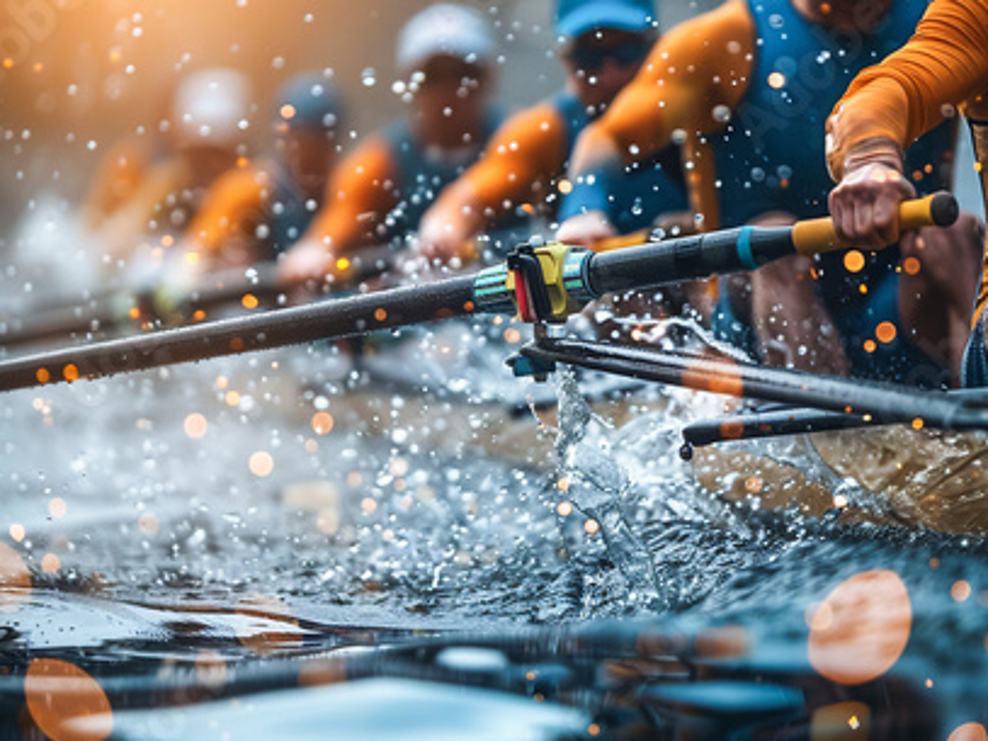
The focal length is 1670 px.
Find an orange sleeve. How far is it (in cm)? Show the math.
Position in the image: (508, 168)
Endpoints: (438, 217), (561, 120)
Size in the image = √((561 − 438)² + (217 − 120)²) = 157 px
Real size ≈ 33.0 cm
Distance = focal length × real size ÷ size in the image = 1670 × 33.0 ÷ 157 = 351.0 cm
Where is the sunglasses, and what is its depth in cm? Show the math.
Position in the image: (610, 54)
Endpoints: (571, 59), (649, 49)
Size in the image = √((649 − 571)² + (59 − 49)²) = 79 px
Real size ≈ 15.2 cm
Distance = focal length × real size ÷ size in the image = 1670 × 15.2 ÷ 79 = 321.3 cm
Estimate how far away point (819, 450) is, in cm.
232.0
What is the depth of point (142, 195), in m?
5.077
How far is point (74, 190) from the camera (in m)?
5.200
